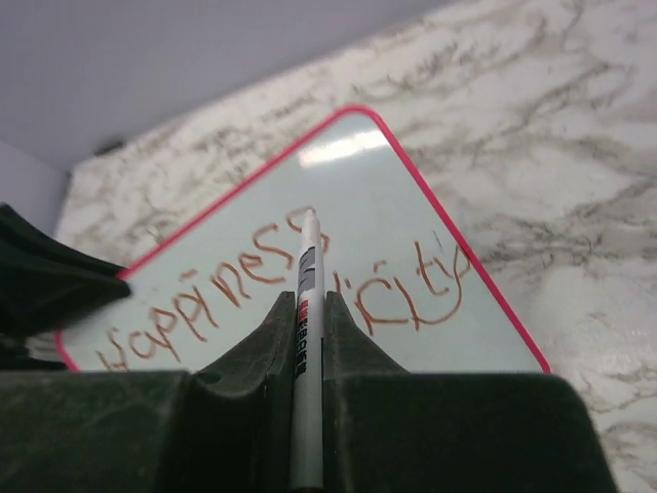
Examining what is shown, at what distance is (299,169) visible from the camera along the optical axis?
0.327 meters

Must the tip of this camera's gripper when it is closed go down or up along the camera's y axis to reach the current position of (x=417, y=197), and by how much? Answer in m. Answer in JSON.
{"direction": "up", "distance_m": 0.060}

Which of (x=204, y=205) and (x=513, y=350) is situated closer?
(x=513, y=350)

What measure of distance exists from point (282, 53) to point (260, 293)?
46.1 centimetres

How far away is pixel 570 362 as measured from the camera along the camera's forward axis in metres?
0.337

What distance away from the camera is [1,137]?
2.600ft

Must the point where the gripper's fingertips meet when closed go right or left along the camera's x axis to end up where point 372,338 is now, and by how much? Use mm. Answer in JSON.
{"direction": "right", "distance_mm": 40}

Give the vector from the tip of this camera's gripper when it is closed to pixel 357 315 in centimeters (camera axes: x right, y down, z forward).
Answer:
(2.8, 3.5, 18.2)

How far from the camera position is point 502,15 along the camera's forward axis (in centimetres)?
50.9

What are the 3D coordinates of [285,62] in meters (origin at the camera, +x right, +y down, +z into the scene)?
(-0.074, -0.305, 0.656)

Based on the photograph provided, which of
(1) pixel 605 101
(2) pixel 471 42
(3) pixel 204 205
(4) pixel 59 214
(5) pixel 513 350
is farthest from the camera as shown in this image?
(4) pixel 59 214

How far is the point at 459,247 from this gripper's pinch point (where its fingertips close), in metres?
0.199

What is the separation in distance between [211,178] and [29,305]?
0.361 meters

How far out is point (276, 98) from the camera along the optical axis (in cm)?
64.7

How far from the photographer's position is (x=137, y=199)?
2.337ft

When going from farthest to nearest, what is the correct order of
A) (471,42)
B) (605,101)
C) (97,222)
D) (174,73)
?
1. (97,222)
2. (174,73)
3. (471,42)
4. (605,101)

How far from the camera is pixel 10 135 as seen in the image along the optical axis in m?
0.788

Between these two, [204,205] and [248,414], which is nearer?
[248,414]

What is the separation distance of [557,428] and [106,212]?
83.5cm

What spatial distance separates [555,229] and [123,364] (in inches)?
16.49

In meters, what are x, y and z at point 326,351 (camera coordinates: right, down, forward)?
(-0.001, 0.023, 0.092)

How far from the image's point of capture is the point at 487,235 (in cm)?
41.0

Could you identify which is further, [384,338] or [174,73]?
[174,73]

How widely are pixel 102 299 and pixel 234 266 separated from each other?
4.82 inches

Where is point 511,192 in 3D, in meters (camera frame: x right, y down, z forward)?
(0.187, -0.058, 0.416)

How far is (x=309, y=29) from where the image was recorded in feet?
1.980
